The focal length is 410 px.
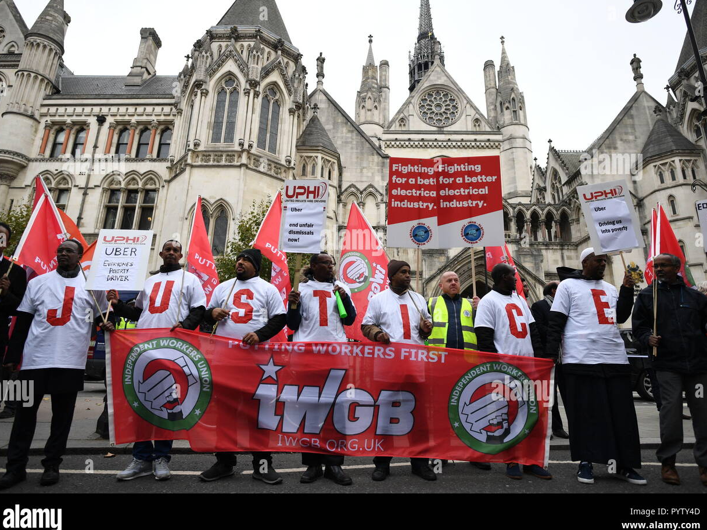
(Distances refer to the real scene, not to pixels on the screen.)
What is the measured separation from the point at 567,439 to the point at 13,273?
7300mm

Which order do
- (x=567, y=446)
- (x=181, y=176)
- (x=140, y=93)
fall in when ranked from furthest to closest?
(x=140, y=93), (x=181, y=176), (x=567, y=446)

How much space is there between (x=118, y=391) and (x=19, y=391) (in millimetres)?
774

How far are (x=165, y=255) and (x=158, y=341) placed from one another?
98cm

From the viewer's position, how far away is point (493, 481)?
385 centimetres

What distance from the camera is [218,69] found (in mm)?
20075

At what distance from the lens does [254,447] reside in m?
3.85

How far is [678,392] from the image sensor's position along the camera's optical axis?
12.8 feet

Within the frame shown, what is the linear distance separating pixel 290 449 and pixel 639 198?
2542 cm

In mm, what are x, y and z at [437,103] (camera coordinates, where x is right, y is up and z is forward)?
(7535, 14452, 36505)

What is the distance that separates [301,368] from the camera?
4.12 m

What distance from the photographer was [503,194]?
33.3m

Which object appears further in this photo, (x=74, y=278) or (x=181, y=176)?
(x=181, y=176)

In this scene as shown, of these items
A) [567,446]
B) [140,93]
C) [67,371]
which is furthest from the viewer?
[140,93]

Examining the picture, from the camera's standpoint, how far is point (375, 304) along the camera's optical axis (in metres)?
4.49

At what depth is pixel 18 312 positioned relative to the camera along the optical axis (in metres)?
3.90

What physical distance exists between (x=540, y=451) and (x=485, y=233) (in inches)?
110

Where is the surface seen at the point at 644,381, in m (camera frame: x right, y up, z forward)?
(7.25, -2.89, 10.14)

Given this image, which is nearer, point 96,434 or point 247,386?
point 247,386

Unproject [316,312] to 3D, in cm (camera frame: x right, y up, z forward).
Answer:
(-39, -51, 437)

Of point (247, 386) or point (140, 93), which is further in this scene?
point (140, 93)

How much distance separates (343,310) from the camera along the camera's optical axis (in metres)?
4.32

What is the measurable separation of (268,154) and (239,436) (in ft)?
57.8
